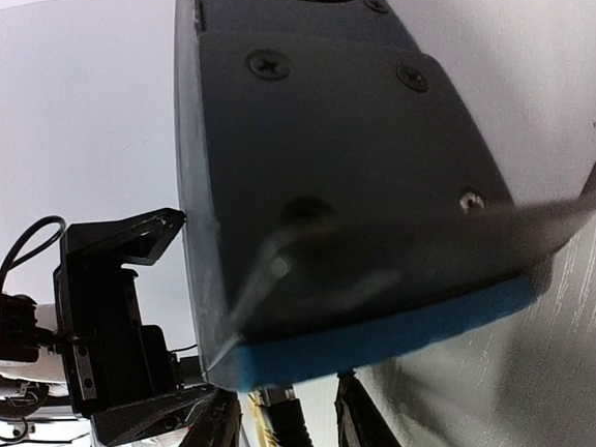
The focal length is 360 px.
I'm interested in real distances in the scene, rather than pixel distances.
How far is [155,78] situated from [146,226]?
64.6cm

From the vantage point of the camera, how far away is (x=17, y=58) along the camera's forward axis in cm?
56.2

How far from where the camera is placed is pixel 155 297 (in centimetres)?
79.6

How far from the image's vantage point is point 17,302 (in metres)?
0.147

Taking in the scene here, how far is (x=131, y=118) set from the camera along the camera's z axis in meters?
0.700

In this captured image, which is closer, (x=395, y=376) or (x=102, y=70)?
(x=395, y=376)

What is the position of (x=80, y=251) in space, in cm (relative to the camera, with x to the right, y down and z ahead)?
(-13.4, 1.8, 19.1)

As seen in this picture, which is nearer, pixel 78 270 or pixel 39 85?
pixel 78 270

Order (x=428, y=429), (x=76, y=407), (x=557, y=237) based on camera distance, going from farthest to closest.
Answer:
1. (x=76, y=407)
2. (x=428, y=429)
3. (x=557, y=237)

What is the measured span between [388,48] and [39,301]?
91.8cm

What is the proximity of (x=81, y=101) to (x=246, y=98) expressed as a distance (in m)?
0.804

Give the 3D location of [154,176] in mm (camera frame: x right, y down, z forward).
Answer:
(-319, -104, 745)

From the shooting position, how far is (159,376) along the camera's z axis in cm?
20.4

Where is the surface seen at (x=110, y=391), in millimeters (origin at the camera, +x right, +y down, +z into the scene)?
(-117, 106, 185)

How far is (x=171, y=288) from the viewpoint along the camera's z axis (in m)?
0.807

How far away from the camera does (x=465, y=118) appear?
0.170 feet

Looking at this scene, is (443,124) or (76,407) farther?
(76,407)

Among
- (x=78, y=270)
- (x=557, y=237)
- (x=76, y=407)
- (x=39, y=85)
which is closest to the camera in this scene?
(x=557, y=237)

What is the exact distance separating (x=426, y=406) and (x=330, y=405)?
68mm

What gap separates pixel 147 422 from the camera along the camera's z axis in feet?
0.491

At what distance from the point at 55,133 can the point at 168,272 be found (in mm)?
416

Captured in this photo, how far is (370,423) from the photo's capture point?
0.070 meters

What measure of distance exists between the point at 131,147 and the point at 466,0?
0.784m
